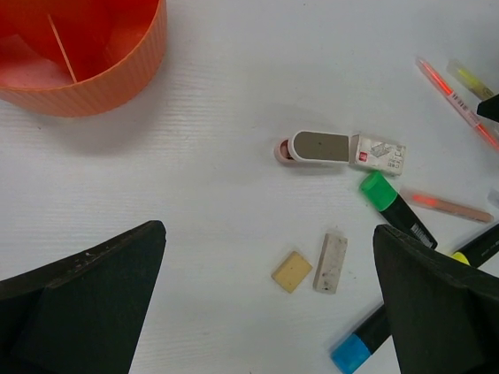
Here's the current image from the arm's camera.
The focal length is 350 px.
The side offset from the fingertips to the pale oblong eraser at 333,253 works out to six centimetres right.
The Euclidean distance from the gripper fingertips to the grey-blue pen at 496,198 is thirty-five centimetres.
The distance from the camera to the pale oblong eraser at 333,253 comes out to thirty-three centimetres.
